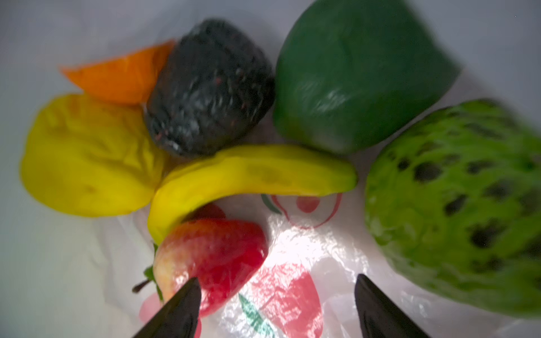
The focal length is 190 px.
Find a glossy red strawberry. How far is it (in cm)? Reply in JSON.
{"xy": [213, 250], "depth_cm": 11.2}
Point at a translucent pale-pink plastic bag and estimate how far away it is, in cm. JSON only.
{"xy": [292, 242], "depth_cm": 14.3}
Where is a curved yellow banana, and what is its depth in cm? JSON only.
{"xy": [248, 174], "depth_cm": 10.5}
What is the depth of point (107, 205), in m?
0.111
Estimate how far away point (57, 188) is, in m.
0.101
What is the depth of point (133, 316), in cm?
19.3
